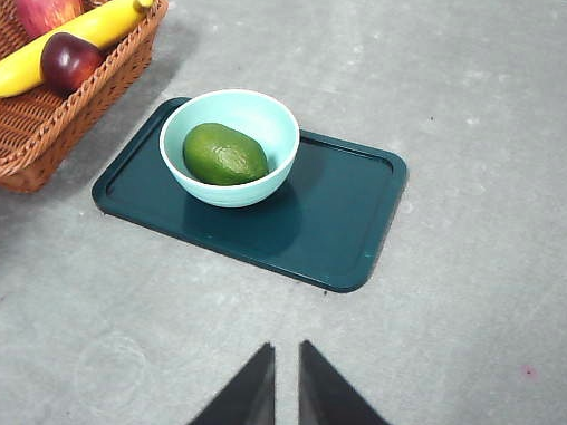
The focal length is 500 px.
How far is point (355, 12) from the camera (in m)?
0.644
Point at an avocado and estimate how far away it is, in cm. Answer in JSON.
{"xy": [224, 154], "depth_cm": 43.7}
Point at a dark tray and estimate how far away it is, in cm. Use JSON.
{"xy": [320, 229], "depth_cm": 44.4}
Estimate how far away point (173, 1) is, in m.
0.668
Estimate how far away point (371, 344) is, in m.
0.384
